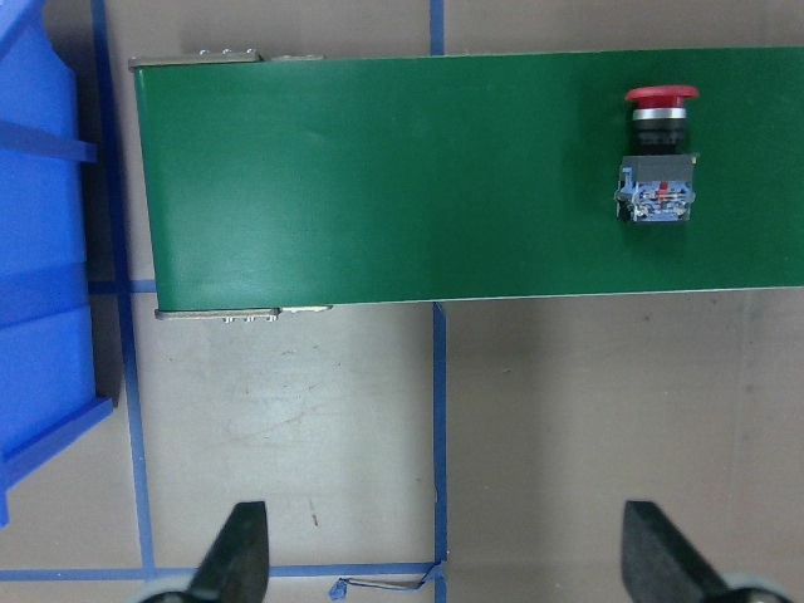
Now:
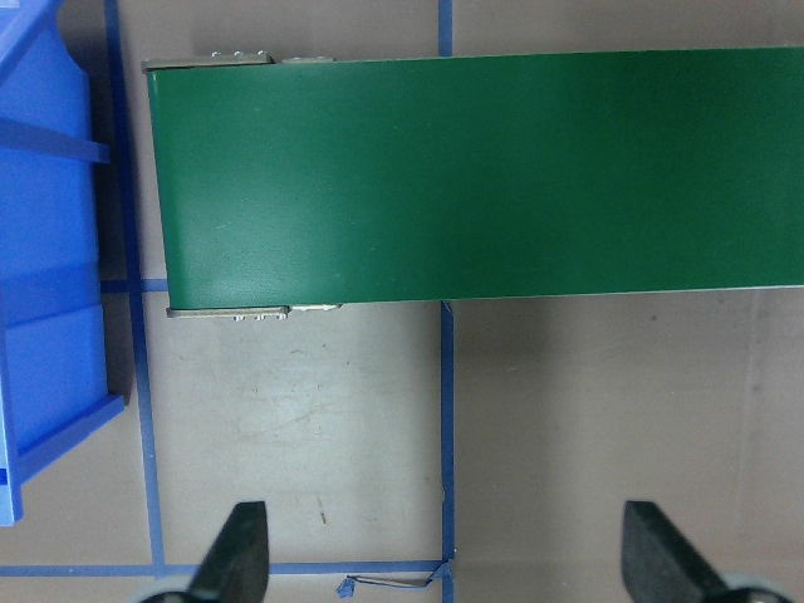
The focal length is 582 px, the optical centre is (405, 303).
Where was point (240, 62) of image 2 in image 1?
[229, 60]
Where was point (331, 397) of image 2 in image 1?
[322, 399]
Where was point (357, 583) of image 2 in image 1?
[349, 586]
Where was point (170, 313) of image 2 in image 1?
[159, 314]
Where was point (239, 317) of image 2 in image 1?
[229, 318]
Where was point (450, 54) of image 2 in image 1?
[442, 53]
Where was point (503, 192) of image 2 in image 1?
[495, 192]
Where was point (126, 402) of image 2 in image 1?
[114, 404]
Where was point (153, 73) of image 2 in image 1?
[141, 71]
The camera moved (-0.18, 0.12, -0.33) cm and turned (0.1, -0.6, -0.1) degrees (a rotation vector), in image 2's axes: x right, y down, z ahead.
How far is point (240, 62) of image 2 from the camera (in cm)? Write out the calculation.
Same point in image 1: (229, 60)
Lens distortion: small
Without the rotation = (229, 60) rotated by (-0.1, 0.6, 0.1) degrees = (236, 62)
Disparity in x = 236 - 240 = -4 px, too small to triangulate
Depth ~ 35.5 cm
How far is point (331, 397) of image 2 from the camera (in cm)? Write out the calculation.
Same point in image 1: (322, 399)
Lens distortion: small
Without the rotation = (322, 399) rotated by (-0.1, 0.6, 0.1) degrees = (328, 400)
Disparity in x = 328 - 331 = -3 px, too small to triangulate
Depth ~ 45.8 cm
